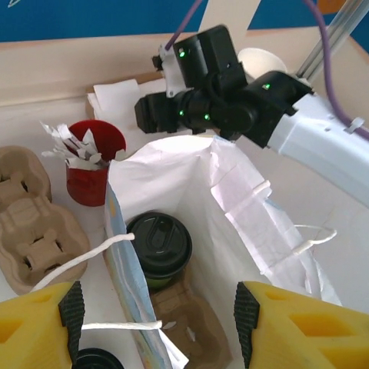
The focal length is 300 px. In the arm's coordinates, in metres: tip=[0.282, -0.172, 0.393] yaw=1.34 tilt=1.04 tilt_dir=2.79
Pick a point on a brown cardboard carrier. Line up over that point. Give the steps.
Brown cardboard carrier: at (207, 327)
Going straight down, the gripper lands at: (104, 360)
Error right in the image ≈ 0.136 m
Error up in the image ≈ 0.041 m
Image right, in the arm's axes = (cos(yaw), sin(yaw)) = (cos(1.34), sin(1.34)) = (0.229, 0.973)
Image up, in the arm's axes = (-sin(yaw), cos(yaw)) = (-0.973, 0.229)
Move = error right × image right + error up × image up = 0.136 × (0.229, 0.973) + 0.041 × (-0.973, 0.229) = (-0.009, 0.142) m
Goal = tip + move = (0.282, -0.172) + (-0.009, 0.142) = (0.273, -0.030) m
Length of the move = √((-0.009)² + 0.142²) = 0.142 m
Lined up before moving (within 0.02 m)? 0.142 ≥ 0.02, so no
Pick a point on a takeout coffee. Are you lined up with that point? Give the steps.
Takeout coffee: at (159, 242)
Going straight down, the gripper lands at: (104, 360)
Error right in the image ≈ 0.052 m
Error up in the image ≈ 0.124 m
Image right, in the arm's axes = (cos(yaw), sin(yaw)) = (cos(1.34), sin(1.34)) = (0.229, 0.973)
Image up, in the arm's axes = (-sin(yaw), cos(yaw)) = (-0.973, 0.229)
Move = error right × image right + error up × image up = 0.052 × (0.229, 0.973) + 0.124 × (-0.973, 0.229) = (-0.109, 0.079) m
Goal = tip + move = (0.282, -0.172) + (-0.109, 0.079) = (0.173, -0.093) m
Length of the move = √((-0.109)² + 0.079²) = 0.135 m
Lined up (within 0.02 m)? 0.135 ≥ 0.02, so no
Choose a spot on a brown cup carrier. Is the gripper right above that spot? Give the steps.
Brown cup carrier: at (23, 219)
Going straight down, the gripper lands at: (104, 360)
Error right in the image ≈ -0.123 m
Error up in the image ≈ 0.155 m
Image right, in the arm's axes = (cos(yaw), sin(yaw)) = (cos(1.34), sin(1.34)) = (0.229, 0.973)
Image up, in the arm's axes = (-sin(yaw), cos(yaw)) = (-0.973, 0.229)
Move = error right × image right + error up × image up = -0.123 × (0.229, 0.973) + 0.155 × (-0.973, 0.229) = (-0.179, -0.084) m
Goal = tip + move = (0.282, -0.172) + (-0.179, -0.084) = (0.103, -0.256) m
Length of the move = √((-0.179)² + (-0.084)²) = 0.198 m
Lined up (within 0.02 m)? 0.198 ≥ 0.02, so no
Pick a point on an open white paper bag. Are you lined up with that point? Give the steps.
Open white paper bag: at (245, 207)
Going straight down, the gripper lands at: (104, 360)
Error right in the image ≈ 0.114 m
Error up in the image ≈ 0.118 m
Image right, in the arm's axes = (cos(yaw), sin(yaw)) = (cos(1.34), sin(1.34)) = (0.229, 0.973)
Image up, in the arm's axes = (-sin(yaw), cos(yaw)) = (-0.973, 0.229)
Move = error right × image right + error up × image up = 0.114 × (0.229, 0.973) + 0.118 × (-0.973, 0.229) = (-0.089, 0.138) m
Goal = tip + move = (0.282, -0.172) + (-0.089, 0.138) = (0.193, -0.034) m
Length of the move = √((-0.089)² + 0.138²) = 0.164 m
Lined up (within 0.02 m)? 0.164 ≥ 0.02, so no
